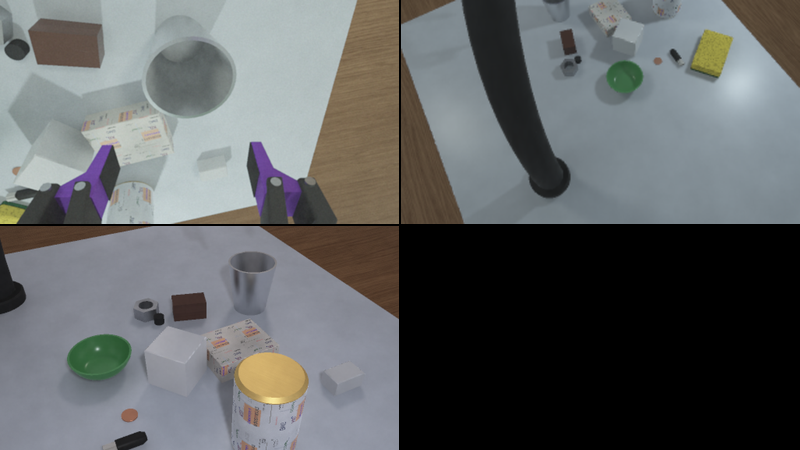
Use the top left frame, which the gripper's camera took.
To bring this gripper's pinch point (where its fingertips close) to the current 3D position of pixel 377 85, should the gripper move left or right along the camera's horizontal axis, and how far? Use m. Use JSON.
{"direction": "right", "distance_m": 1.109}

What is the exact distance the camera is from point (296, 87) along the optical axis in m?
0.333

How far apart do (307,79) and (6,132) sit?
0.397 meters

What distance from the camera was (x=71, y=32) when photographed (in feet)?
0.705

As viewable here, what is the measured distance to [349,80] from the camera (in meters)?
1.428

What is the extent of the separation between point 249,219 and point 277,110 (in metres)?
2.300

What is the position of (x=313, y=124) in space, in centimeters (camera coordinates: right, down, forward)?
(18.3, 2.1, 38.7)

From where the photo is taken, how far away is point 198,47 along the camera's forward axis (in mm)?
268

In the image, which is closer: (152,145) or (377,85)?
(152,145)

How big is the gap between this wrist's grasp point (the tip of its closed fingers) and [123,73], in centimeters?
17.6

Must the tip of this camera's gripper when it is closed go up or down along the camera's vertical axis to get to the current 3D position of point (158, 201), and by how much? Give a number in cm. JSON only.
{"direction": "down", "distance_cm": 14.6}

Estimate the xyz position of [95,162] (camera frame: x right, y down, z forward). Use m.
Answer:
(-0.052, 0.025, 0.121)

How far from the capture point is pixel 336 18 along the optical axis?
0.908 feet

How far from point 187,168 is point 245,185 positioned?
0.442 ft

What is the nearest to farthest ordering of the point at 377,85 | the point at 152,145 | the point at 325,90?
the point at 152,145 < the point at 325,90 < the point at 377,85

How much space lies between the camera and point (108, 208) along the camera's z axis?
0.380m

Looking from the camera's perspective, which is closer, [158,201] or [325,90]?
[325,90]

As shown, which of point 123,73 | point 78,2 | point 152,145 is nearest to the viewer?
point 78,2

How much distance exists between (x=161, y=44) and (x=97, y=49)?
83 mm

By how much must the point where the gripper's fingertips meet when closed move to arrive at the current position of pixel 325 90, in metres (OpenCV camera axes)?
(0.189, -0.056, 0.208)

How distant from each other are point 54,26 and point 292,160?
1.346 ft

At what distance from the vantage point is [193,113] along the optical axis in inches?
8.77

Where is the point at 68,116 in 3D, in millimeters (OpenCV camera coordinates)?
(-165, 6, 303)

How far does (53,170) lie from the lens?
0.274 m

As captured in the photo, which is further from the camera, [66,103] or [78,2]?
[66,103]

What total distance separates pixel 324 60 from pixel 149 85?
0.770 ft
